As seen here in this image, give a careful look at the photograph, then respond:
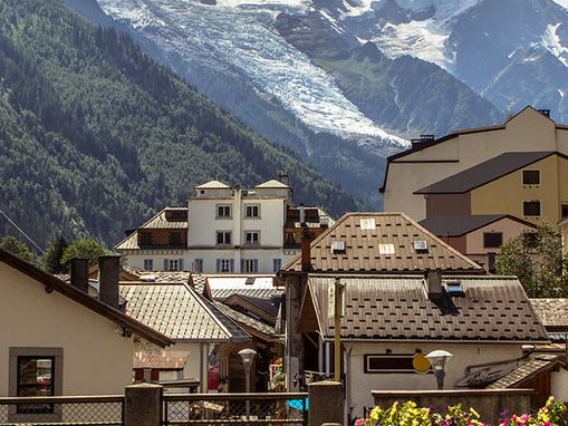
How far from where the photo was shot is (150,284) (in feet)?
170

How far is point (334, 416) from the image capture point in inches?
650

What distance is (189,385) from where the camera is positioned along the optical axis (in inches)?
1285

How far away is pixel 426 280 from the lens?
45454 mm

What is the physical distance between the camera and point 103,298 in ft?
121

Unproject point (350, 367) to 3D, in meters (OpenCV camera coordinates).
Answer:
(2.68, 6.18, 42.98)

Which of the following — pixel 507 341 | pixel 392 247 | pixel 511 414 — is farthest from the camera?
pixel 392 247

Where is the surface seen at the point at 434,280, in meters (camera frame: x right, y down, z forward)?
(6.27, 2.81, 44.80)

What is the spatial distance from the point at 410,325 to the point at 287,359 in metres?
12.4

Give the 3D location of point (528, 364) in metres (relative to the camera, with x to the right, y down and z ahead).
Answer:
(8.68, 5.37, 38.23)

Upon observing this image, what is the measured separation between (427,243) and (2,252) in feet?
93.6

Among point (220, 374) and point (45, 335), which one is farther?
point (220, 374)

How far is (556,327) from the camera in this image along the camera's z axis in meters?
56.0

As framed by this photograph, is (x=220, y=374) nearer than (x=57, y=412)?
No

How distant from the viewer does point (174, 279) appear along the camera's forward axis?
236 feet

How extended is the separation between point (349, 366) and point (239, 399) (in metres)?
26.6

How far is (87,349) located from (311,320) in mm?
18119

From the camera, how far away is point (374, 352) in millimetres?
42983

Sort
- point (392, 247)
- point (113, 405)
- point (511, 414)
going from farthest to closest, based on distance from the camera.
point (392, 247) → point (113, 405) → point (511, 414)

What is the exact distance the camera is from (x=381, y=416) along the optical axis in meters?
14.6

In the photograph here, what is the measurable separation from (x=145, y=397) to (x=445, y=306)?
28.6 m

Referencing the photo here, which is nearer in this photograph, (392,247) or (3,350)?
(3,350)

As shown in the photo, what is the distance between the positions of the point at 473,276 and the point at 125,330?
23064 millimetres
